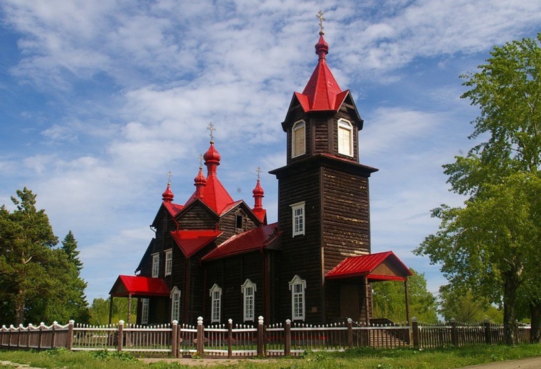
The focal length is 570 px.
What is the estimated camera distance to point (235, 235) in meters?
34.0

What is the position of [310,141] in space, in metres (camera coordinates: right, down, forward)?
(1.95, -2.12, 27.79)

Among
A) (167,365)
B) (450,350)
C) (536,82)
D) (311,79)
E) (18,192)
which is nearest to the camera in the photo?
(167,365)

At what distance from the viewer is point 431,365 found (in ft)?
48.6

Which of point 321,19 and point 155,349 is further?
point 321,19

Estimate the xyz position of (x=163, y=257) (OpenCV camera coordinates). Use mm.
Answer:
(-6789, 4634, 36082)

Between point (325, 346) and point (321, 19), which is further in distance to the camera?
point (321, 19)

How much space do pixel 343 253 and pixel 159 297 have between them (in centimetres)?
1385

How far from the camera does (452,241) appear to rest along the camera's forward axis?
21.2 meters

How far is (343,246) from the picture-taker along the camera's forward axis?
26444 mm

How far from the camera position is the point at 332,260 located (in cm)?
2580

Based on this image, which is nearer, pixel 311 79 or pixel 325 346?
pixel 325 346

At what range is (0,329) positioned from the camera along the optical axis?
28.3 metres

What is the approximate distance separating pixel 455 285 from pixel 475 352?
15.3ft

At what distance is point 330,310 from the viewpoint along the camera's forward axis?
2485 centimetres

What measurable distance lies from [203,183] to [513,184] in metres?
21.5

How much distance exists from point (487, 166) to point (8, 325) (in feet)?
102

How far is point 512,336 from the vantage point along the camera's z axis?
69.8ft

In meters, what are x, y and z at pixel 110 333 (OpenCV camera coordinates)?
(-5.89, 5.51, 20.93)

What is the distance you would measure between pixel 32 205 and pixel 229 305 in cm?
1676

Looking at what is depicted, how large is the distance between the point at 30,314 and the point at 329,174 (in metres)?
28.0

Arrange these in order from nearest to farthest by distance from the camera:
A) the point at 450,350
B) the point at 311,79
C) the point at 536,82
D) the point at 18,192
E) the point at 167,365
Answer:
the point at 167,365 → the point at 450,350 → the point at 536,82 → the point at 311,79 → the point at 18,192

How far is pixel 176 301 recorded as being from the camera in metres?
33.2
